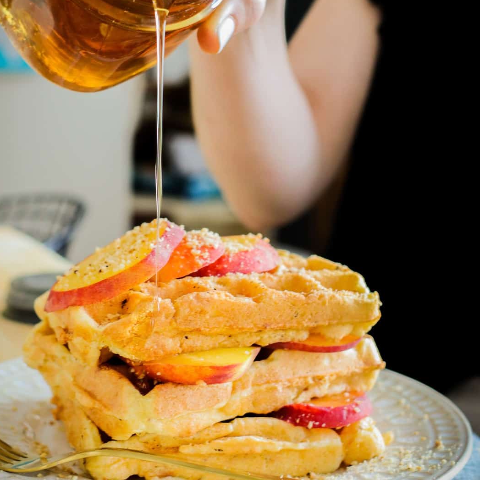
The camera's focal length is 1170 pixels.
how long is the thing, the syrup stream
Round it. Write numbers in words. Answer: Twelve centimetres
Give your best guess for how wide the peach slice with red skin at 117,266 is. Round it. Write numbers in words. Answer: Two centimetres
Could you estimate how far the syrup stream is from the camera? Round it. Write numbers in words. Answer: Forty-six centimetres
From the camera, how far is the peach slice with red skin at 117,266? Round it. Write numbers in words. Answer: Forty-nine centimetres
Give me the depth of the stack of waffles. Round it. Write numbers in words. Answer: Forty-eight centimetres
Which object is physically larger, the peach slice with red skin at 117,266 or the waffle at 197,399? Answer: The waffle
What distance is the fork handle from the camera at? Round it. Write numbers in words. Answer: Forty-five centimetres
